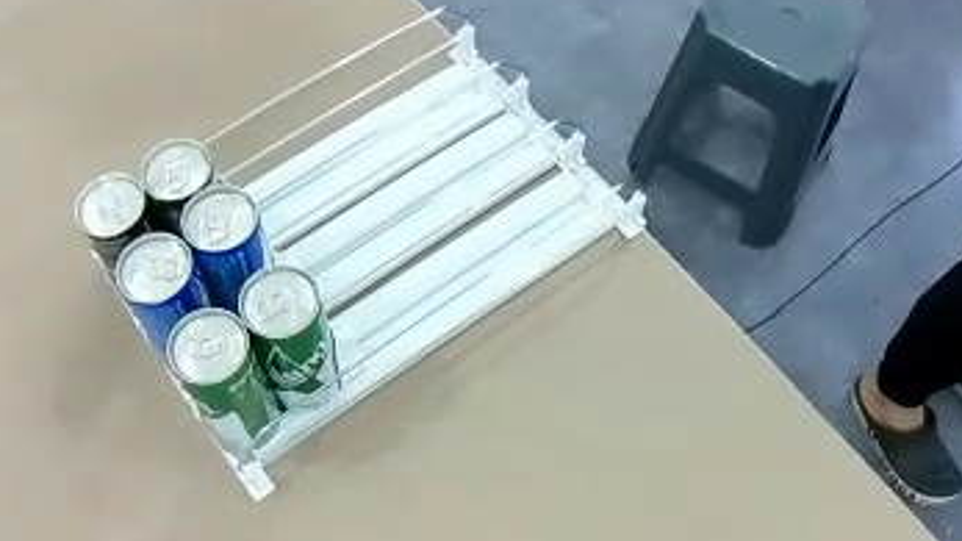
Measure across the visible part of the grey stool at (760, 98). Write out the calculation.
Actual size ~ 29.5 cm
Opposite edges: (675, 57), (832, 133)
Size in the image = sqrt((832 - 675)**2 + (133 - 57)**2) = 174 px
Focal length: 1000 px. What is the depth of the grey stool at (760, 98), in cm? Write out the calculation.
Distance from the camera = focal length * actual size / size in the image = 1000 * 29.5 / 174 = 169.5 cm
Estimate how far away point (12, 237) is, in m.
0.767
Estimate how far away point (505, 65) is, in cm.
201.1
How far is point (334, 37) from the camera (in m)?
0.882
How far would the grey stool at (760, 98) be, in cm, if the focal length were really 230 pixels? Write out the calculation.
Distance from the camera = focal length * actual size / size in the image = 230 * 29.5 / 174 = 39.0 cm
